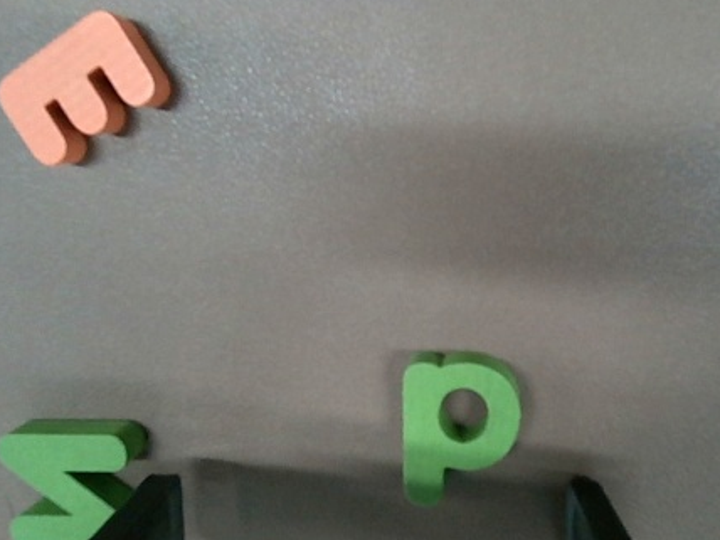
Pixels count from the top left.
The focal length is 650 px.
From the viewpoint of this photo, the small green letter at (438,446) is 5 inches away.
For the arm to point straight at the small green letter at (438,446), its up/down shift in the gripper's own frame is 1 inch up.
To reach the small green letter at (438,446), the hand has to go right.
